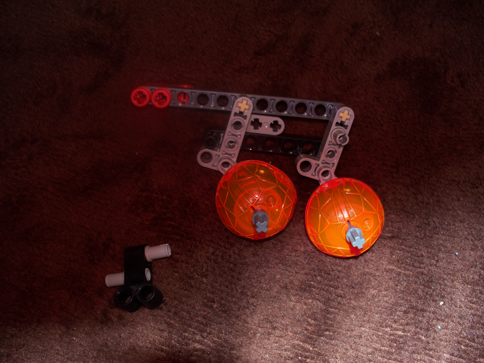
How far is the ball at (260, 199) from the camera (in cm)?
18.8
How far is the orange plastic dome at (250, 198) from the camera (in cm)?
18.8
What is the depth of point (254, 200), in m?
0.174
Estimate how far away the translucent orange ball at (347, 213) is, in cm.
19.2
